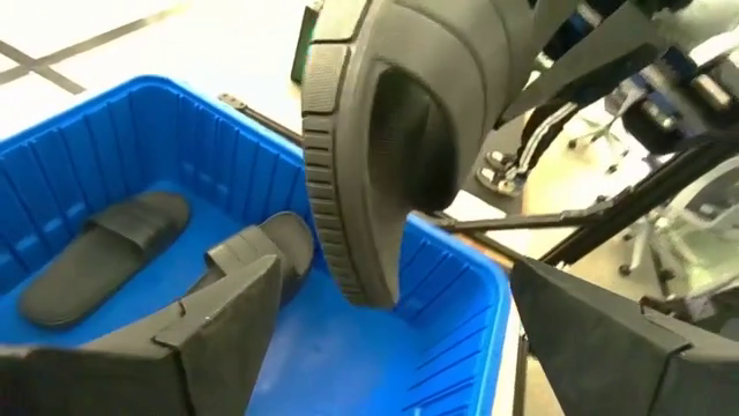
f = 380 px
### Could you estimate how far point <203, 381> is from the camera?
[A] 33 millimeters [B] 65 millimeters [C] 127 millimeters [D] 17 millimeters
B

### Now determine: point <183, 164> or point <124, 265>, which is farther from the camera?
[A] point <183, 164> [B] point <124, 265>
A

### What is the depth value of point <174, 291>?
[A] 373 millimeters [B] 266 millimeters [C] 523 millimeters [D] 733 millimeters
C

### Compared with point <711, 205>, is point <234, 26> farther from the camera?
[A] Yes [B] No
A

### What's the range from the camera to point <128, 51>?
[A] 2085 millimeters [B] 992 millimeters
A

